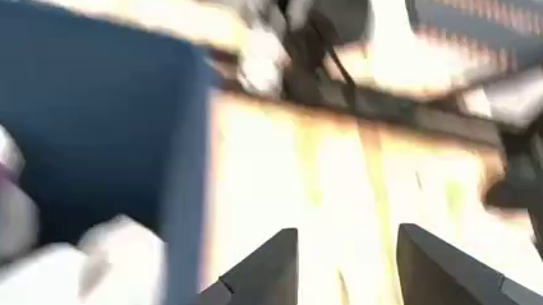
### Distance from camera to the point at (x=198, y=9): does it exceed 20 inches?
yep

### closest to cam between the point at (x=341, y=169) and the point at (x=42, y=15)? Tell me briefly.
The point at (x=42, y=15), I think.

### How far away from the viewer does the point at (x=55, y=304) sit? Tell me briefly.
It's about 9.0 inches away.

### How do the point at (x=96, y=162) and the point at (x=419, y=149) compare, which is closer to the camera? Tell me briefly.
I'd say the point at (x=96, y=162).

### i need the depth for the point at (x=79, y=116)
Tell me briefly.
I'd say 10.5 inches.

